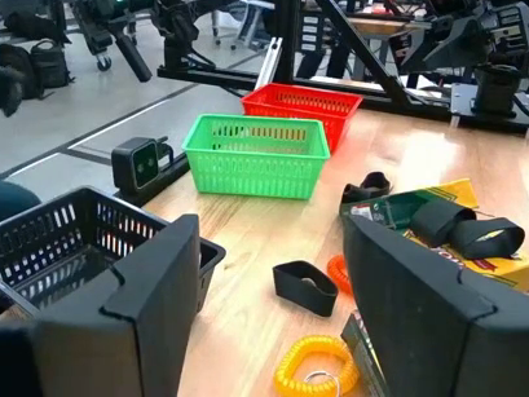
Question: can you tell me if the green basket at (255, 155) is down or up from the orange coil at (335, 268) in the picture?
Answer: up

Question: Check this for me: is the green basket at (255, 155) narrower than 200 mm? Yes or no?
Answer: Yes.

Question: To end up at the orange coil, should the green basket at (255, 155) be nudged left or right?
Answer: right

